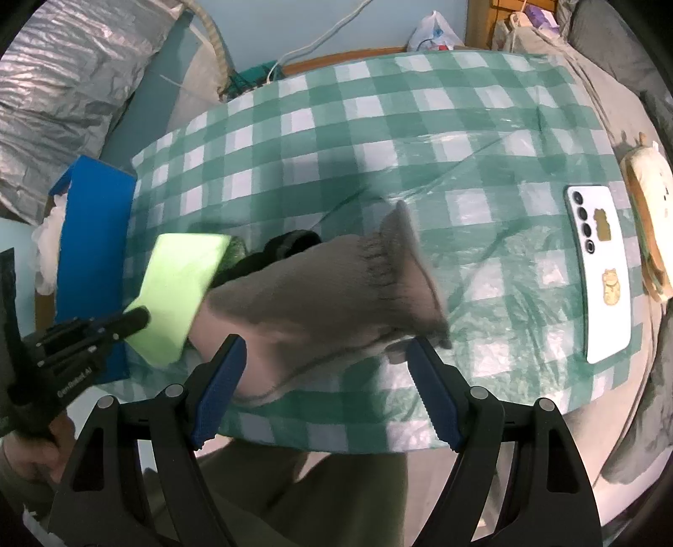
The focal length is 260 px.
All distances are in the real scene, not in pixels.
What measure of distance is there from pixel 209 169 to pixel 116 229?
176 millimetres

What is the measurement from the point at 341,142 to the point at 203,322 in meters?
0.196

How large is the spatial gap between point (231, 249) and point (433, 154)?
0.633 ft

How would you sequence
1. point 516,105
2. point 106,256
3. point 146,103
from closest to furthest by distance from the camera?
point 516,105 → point 106,256 → point 146,103

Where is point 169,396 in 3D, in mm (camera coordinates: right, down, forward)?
(-51, 40, 66)

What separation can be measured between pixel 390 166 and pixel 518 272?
0.448 ft

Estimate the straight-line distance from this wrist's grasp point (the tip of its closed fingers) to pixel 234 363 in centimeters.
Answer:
4.9

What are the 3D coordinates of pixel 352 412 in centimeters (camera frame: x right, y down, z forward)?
(2.2, 11.4, 19.0)

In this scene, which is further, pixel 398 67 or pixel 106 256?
pixel 106 256

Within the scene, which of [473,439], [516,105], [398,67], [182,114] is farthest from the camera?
[182,114]

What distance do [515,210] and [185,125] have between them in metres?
0.398

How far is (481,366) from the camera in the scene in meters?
0.165

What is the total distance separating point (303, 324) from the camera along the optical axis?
15.9 centimetres

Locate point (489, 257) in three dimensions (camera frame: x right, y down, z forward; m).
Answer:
(0.126, -0.011, 0.171)

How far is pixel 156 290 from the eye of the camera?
18.7cm

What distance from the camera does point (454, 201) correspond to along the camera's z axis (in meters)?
0.183

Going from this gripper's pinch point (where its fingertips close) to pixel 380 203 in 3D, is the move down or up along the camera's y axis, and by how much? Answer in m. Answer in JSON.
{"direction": "up", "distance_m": 0.091}

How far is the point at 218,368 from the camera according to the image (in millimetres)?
85

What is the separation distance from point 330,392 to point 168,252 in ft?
0.590

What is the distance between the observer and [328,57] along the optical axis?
0.969 meters

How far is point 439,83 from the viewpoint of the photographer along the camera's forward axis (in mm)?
191

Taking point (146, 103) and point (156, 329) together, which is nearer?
point (156, 329)

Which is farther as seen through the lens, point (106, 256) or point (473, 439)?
point (106, 256)

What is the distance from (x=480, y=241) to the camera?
17.5 cm

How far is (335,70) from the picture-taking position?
0.223 metres

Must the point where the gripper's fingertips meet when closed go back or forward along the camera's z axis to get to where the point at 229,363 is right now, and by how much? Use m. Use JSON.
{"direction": "back", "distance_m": 0.036}

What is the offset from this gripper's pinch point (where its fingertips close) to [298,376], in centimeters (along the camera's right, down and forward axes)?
(-2.2, 4.3, 5.7)
